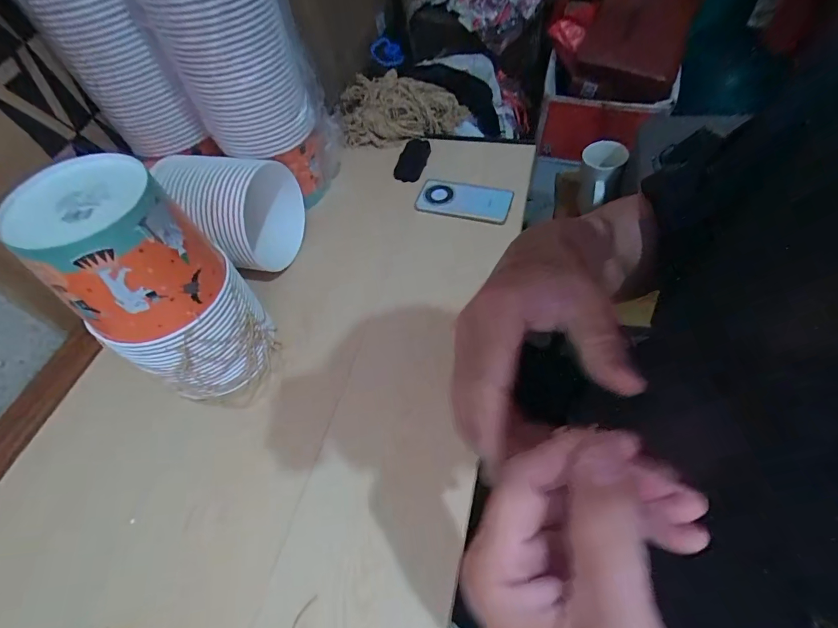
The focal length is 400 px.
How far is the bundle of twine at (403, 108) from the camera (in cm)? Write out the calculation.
Opposite edges: (340, 128), (467, 108)
Physical span parallel to the image plane ≈ 27.7 cm
Apparent span = √((467 − 340)² + (128 − 108)²) = 129 px
Depth = focal length × physical span ÷ apparent span = 400 × 27.7 ÷ 129 = 85.9 cm
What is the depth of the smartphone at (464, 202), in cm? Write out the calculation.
Opposite edges: (419, 193), (509, 209)
Physical span parallel to the image plane ≈ 16.3 cm
Apparent span = √((509 − 419)² + (209 − 193)²) = 91 px
Depth = focal length × physical span ÷ apparent span = 400 × 16.3 ÷ 91 = 71.6 cm
